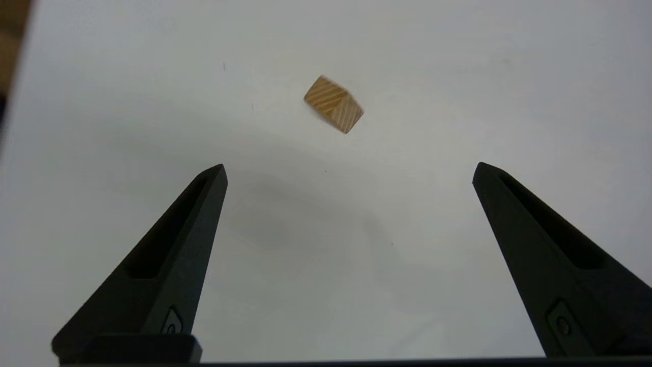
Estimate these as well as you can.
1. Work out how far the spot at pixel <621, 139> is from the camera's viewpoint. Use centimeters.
About 32.3 centimeters.
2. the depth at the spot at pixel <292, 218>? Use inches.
About 11.6 inches.
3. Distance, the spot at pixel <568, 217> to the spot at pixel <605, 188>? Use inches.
About 1.9 inches.
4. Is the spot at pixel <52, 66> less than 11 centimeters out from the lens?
Nope.
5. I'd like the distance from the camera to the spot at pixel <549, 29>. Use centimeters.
About 29.7 centimeters.
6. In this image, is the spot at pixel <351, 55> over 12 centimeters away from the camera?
Yep.
